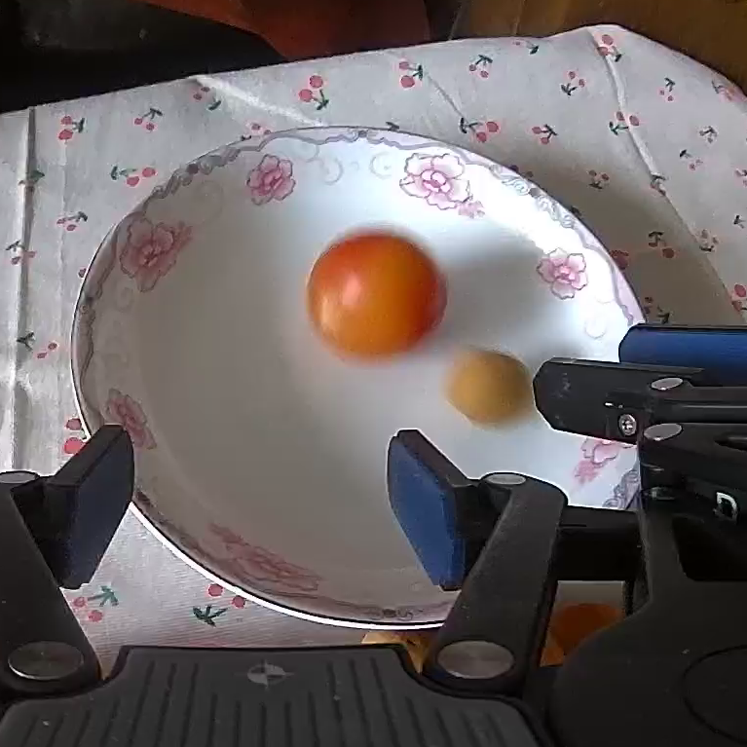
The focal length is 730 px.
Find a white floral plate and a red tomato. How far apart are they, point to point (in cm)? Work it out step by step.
White floral plate: at (258, 434), depth ≈ 22.0 cm
Red tomato: at (372, 293), depth ≈ 22.0 cm
Gap in the image plane ≈ 5.5 cm
Depth gap = 22.0 − 22.0 = 0.0 cm
Straight-line distance = √(gap in the image plane² + depth gap²) = √(5.5² + 0.0²) = 5.5 cm
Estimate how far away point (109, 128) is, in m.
0.316
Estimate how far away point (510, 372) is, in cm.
23.3
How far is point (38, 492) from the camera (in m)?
0.104
